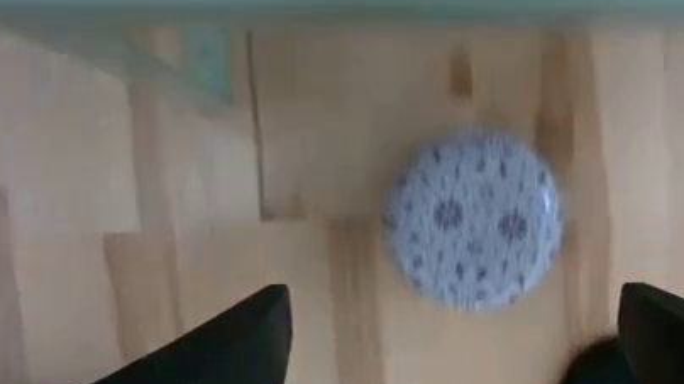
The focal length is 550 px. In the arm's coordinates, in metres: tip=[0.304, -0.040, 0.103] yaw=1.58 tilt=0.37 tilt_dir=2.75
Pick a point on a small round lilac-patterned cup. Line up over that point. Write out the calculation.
Small round lilac-patterned cup: at (474, 208)
Where the gripper would land: (415, 272)
Error right in the picture ≈ 0.019 m
Error up in the picture ≈ 0.022 m
Picture right, in the arm's axes = (cos(yaw), sin(yaw)) = (cos(1.58), sin(1.58)) = (-0.009, 1.000)
Picture up, in the arm's axes = (-sin(yaw), cos(yaw)) = (-1.000, -0.009)
Move = error right · picture right + error up · picture up = 0.019 · (-0.009, 1.000) + 0.022 · (-1.000, -0.009) = (-0.022, 0.019) m
New position = tip + move = (0.304, -0.040) + (-0.022, 0.019) = (0.282, -0.021) m
Distance to move = √((-0.022)² + 0.019²) = 0.029 m
Lined up already (within 0.02 m)? 0.029 ≥ 0.02, so no
